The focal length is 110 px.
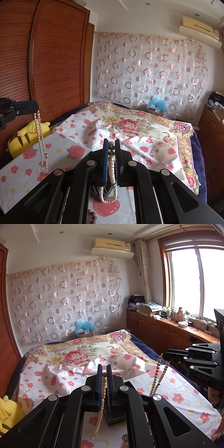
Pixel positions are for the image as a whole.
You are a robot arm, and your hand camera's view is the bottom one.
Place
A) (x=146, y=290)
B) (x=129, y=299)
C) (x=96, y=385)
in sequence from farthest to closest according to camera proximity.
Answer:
(x=129, y=299) → (x=146, y=290) → (x=96, y=385)

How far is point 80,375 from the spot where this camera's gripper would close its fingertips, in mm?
785

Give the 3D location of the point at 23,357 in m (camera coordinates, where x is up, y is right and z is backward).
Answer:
(-0.243, -1.038, -0.908)

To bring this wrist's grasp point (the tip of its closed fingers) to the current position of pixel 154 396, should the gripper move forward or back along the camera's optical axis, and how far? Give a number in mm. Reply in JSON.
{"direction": "back", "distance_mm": 64}

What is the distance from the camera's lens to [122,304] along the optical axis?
89.56 inches

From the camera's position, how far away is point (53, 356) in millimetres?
1076

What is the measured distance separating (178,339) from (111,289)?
156.6cm

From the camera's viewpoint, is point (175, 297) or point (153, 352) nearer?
point (153, 352)

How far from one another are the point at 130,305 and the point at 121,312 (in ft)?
0.746

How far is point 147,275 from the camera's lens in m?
1.870

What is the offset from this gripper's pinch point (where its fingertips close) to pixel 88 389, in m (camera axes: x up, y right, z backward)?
(0.000, -0.008, 0.056)

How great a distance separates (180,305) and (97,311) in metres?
1.670

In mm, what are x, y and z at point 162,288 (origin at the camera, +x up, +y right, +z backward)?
(937, 995, -1757)

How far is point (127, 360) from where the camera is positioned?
89.9cm

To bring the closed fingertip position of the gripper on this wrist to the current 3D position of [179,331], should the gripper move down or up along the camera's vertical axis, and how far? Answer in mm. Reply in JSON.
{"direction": "up", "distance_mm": 118}

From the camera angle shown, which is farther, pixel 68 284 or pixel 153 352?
pixel 68 284

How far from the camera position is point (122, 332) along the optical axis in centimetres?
155.2

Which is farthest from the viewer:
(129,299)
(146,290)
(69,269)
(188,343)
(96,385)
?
(129,299)

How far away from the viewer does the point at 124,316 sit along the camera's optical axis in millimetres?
2383

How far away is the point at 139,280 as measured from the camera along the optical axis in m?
2.205

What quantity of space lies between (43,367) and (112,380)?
3.380 feet

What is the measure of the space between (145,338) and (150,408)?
1.976m

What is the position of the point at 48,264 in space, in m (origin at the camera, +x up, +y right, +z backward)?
(1.359, -1.144, -1.368)

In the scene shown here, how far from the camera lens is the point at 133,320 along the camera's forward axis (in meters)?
2.220

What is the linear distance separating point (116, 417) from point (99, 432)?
0.075 meters

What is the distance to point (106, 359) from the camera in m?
1.033

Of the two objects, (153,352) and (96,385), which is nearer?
(96,385)
